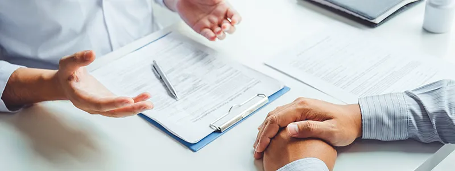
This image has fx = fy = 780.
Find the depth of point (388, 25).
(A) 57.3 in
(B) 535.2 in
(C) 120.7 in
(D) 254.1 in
A
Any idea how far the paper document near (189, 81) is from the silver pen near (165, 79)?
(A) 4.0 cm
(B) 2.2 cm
A
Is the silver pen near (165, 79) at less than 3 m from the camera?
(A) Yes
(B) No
A
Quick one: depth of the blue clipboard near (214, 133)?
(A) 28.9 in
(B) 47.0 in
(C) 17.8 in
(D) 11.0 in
B
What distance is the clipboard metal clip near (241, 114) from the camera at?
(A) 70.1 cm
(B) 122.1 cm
B
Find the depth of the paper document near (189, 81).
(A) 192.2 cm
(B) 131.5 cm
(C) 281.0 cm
B
